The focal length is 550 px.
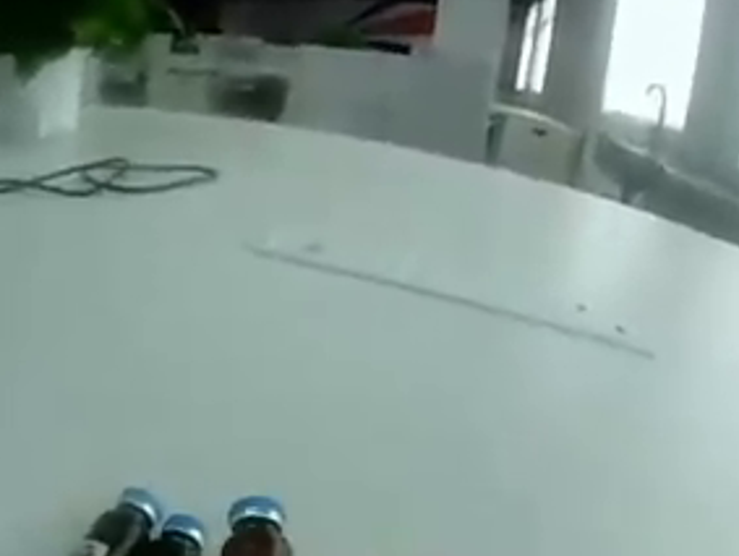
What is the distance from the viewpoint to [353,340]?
0.29m

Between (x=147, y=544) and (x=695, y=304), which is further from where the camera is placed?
(x=695, y=304)

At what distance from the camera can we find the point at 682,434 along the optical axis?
260 millimetres

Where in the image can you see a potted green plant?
(37, 6)

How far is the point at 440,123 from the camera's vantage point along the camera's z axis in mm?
1464

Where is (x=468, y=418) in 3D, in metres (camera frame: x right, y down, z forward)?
(0.046, 0.063, 0.243)

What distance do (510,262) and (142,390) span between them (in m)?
0.33

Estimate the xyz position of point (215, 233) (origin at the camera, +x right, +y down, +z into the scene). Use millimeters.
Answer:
(-115, -34, 402)

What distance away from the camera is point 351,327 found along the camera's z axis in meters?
0.30

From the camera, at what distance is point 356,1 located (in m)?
4.73

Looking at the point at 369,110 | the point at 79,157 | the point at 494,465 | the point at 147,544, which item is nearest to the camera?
the point at 147,544

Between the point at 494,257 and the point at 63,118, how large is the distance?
647 mm

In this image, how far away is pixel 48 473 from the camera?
0.16 m

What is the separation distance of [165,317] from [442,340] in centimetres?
15.3

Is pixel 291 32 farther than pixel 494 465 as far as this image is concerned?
Yes

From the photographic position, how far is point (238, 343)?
0.27m

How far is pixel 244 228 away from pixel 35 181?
23.6cm

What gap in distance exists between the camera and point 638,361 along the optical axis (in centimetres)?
33.1

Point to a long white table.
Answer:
(510, 476)
